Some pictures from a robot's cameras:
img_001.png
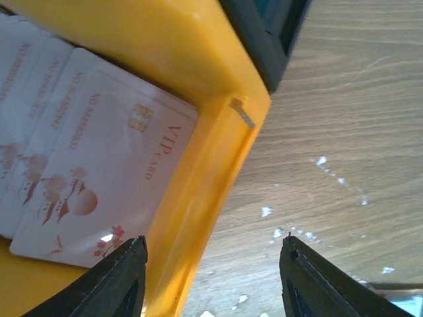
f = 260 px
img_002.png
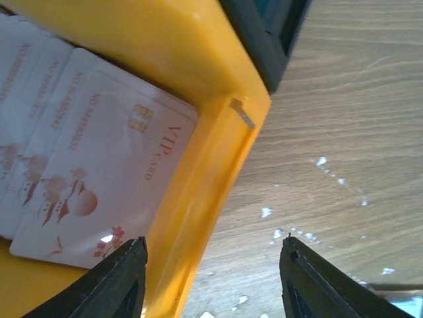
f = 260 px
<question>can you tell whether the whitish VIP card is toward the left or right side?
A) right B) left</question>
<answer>B</answer>
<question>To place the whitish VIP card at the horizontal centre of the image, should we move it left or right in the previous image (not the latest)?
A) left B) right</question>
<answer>B</answer>
